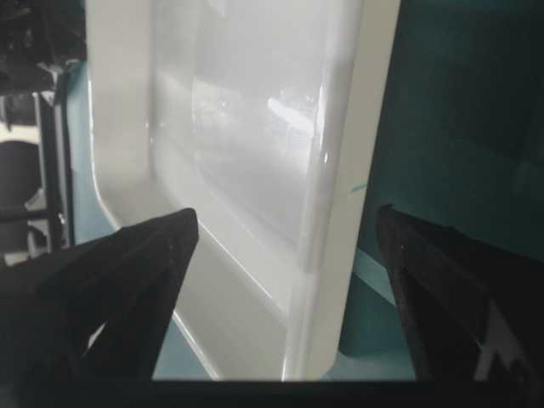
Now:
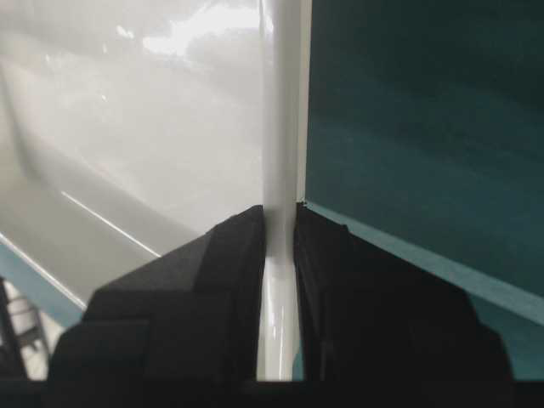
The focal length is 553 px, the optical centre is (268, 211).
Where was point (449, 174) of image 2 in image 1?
[444, 194]
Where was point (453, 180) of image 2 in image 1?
[448, 203]
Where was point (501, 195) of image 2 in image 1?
[498, 228]
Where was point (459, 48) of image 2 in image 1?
[472, 27]
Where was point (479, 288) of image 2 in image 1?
hidden
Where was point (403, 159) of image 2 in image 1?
[401, 170]
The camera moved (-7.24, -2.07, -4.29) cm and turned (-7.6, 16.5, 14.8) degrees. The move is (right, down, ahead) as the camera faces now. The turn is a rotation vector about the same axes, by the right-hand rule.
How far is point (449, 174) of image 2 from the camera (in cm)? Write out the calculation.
Same point in image 1: (444, 194)
Lens distortion: small
With the camera's turn undone = (444, 194) rotated by (7.6, -16.5, -14.8) degrees = (263, 99)
Disparity in x = 263 - 449 = -186 px
Pixels from centre = 263 - 268 = -5 px
Depth = (focal length * move right - pixels from centre * move ahead) / disparity = (553 * (-7.24) - (-5) * (-4.29)) / (-186) = (-4003.72 - 21.45) / (-186) = -4025.17 / (-186) = 21.6 cm
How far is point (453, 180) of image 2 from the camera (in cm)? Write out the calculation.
Same point in image 1: (448, 203)
Lens distortion: small
With the camera's turn undone = (448, 203) rotated by (7.6, -16.5, -14.8) degrees = (269, 107)
Disparity in x = 269 - 453 = -184 px
Pixels from centre = 269 - 268 = 1 px
Depth = (focal length * move right - pixels from centre * move ahead) / disparity = (553 * (-7.24) - 1 * (-4.29)) / (-184) = (-4003.72 - (-4.29)) / (-184) = -3999.43 / (-184) = 21.7 cm
